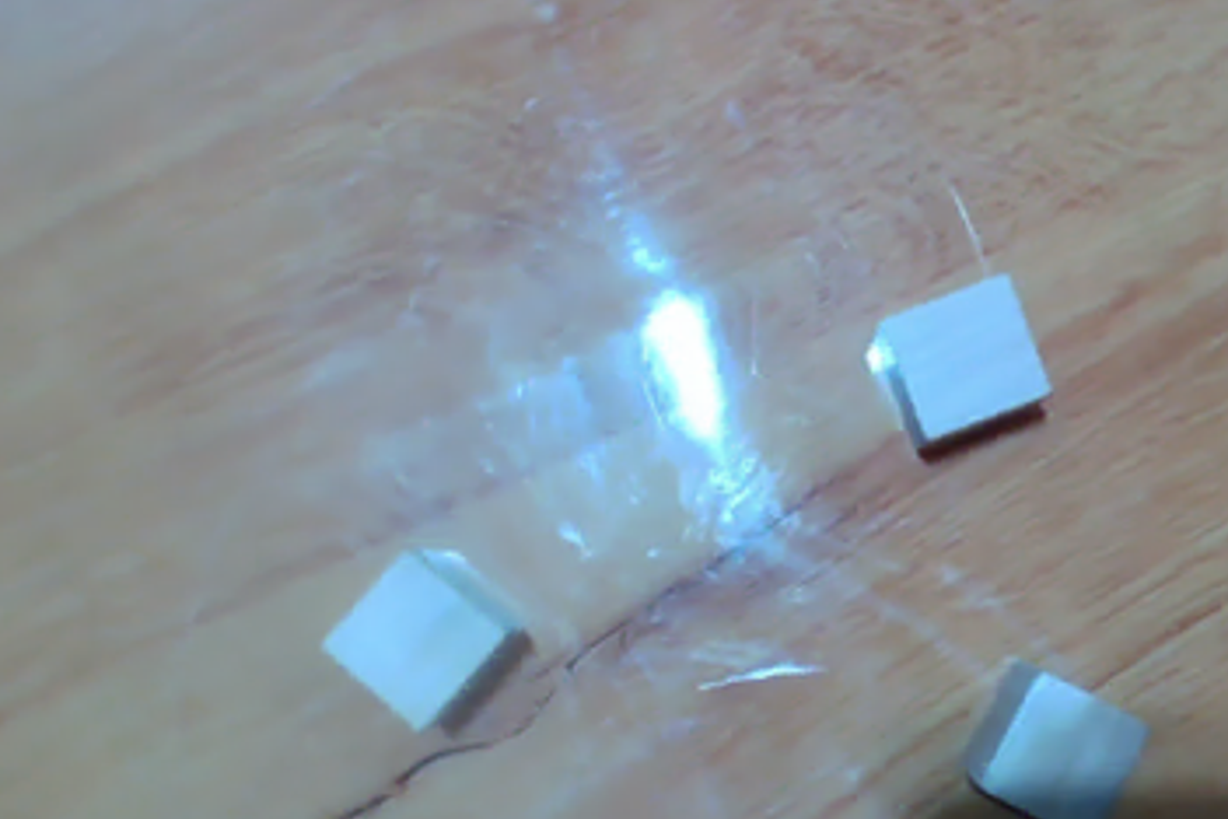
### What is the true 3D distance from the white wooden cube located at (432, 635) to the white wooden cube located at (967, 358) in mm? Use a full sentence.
Measured point to point, the white wooden cube located at (432, 635) and the white wooden cube located at (967, 358) are 134 millimetres apart.

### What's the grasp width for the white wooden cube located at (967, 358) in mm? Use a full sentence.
The span of the white wooden cube located at (967, 358) from edge to edge is 33 millimetres.

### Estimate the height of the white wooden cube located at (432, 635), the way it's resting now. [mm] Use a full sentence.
As it sits, the white wooden cube located at (432, 635) is 30 millimetres tall.

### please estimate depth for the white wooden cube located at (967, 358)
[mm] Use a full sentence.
The camera is separated from the white wooden cube located at (967, 358) by 351 millimetres.

